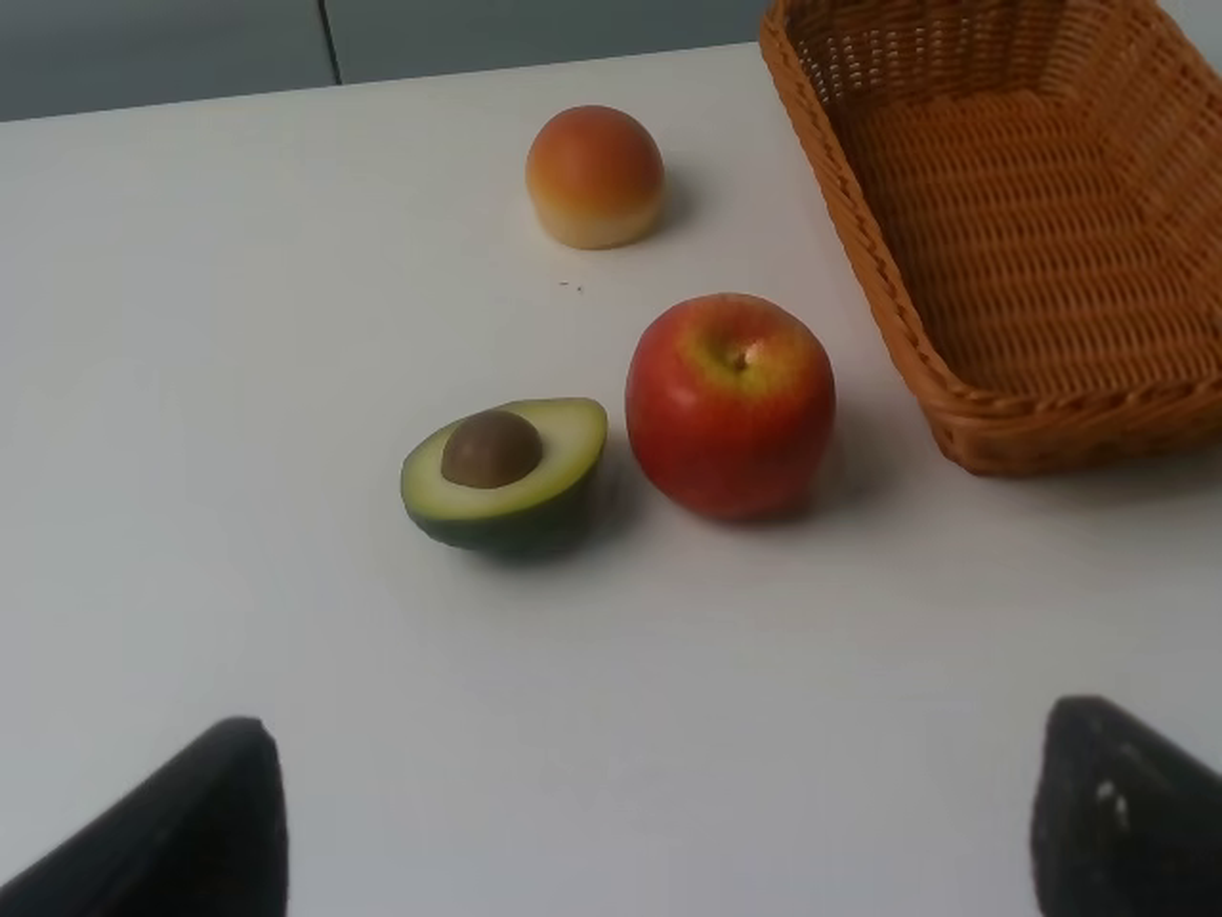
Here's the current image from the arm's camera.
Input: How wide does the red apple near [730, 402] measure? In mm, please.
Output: 79 mm
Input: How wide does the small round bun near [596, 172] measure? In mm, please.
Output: 66 mm
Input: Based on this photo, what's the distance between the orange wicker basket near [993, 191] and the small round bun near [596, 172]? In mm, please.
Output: 197 mm
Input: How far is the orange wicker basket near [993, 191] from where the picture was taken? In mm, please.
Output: 575 mm
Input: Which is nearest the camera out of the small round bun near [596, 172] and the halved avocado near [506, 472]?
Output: the halved avocado
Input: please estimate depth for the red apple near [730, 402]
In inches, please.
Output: 16.6 in
